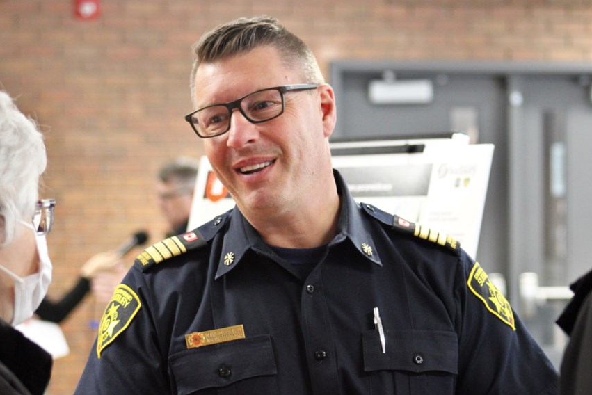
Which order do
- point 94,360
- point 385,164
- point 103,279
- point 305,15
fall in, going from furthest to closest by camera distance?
point 305,15
point 103,279
point 385,164
point 94,360

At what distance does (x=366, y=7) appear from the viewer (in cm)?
539

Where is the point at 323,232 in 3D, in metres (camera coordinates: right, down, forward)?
(0.06, 0.08, 1.83)

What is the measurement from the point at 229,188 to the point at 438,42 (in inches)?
154

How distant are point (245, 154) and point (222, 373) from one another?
480 mm

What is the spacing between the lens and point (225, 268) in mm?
1750

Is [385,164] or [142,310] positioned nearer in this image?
[142,310]

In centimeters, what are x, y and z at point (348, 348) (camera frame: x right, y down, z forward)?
(11, 33, 171)

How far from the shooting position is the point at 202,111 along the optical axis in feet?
5.92

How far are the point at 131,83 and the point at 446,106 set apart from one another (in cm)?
217

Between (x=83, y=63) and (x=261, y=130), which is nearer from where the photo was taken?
(x=261, y=130)

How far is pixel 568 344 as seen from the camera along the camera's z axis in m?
1.15

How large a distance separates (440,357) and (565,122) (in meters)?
4.29

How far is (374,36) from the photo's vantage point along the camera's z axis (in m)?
5.39

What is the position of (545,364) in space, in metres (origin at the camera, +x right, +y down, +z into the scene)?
(0.57, 0.38, 1.80)

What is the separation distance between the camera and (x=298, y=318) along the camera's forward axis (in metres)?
1.72

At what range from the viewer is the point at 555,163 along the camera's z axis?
18.2 feet

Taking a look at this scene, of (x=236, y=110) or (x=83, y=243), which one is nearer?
(x=236, y=110)

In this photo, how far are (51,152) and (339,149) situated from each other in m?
3.27

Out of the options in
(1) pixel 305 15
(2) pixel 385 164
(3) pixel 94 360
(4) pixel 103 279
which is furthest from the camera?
(1) pixel 305 15

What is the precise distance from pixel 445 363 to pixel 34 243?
2.94 ft

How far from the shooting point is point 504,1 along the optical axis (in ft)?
17.9

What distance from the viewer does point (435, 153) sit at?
2.24 m
